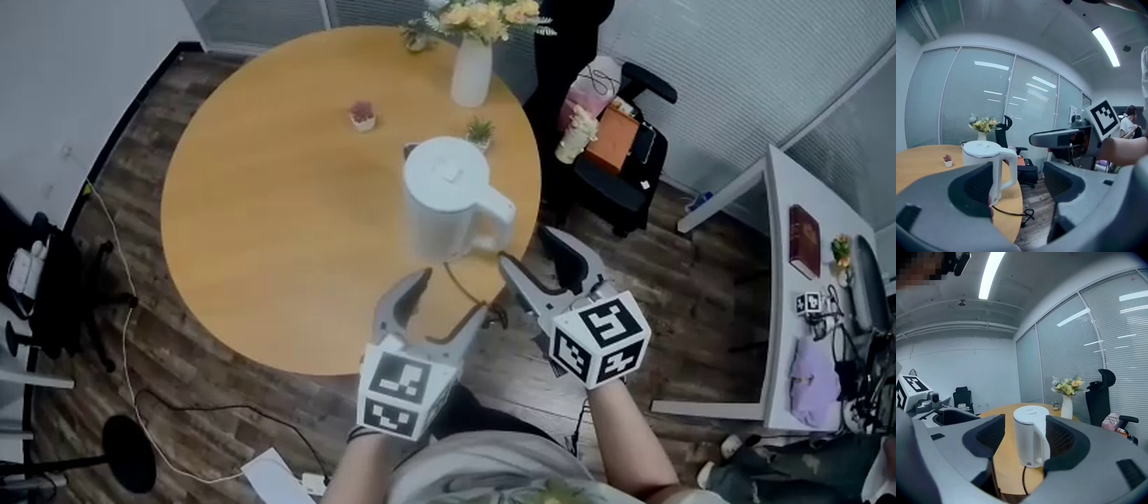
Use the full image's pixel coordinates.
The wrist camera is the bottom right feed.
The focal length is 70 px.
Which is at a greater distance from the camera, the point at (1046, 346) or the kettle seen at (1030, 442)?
The point at (1046, 346), I'd say.
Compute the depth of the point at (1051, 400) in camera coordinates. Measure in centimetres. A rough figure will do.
Maybe 132 centimetres.
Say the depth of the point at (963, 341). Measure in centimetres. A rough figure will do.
I'd say 187 centimetres.
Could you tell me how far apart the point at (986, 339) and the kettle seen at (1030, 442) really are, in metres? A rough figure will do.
It comes to 2.76 metres.
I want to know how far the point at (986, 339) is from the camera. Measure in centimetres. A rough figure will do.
I'd say 219 centimetres.
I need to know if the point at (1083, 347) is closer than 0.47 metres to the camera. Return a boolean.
False
